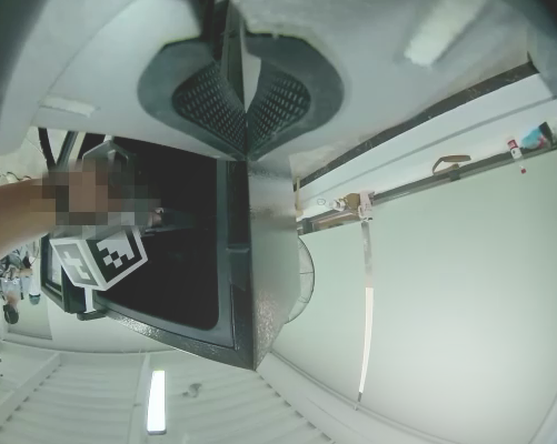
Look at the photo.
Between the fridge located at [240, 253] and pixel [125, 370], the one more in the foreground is the fridge located at [240, 253].
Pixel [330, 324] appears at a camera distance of 1.73 m.
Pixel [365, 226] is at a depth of 1.62 m.
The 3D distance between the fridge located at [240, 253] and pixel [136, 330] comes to 0.20 m.
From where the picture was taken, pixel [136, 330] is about 0.15 m away.
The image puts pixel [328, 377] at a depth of 1.53 m.
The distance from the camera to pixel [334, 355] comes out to 1.58 m.
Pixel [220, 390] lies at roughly 1.69 m from the camera.
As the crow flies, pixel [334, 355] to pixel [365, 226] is 1.49 m.
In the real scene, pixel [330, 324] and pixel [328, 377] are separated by 0.71 m, point to point.
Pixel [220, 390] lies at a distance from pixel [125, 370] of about 1.87 m.
